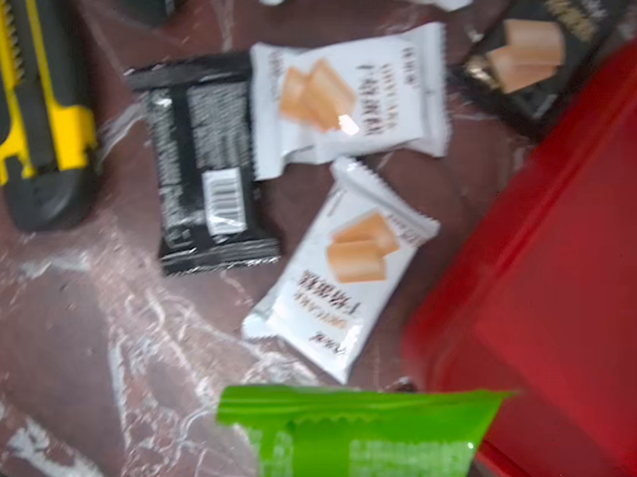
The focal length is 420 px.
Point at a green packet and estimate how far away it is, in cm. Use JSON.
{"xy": [365, 459], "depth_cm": 7.5}
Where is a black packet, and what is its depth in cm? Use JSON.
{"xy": [193, 94], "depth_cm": 18.1}
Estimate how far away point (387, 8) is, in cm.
19.6
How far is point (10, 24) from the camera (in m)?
0.175
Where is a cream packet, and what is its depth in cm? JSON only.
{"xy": [323, 305], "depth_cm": 19.1}
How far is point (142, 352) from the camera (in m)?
0.203
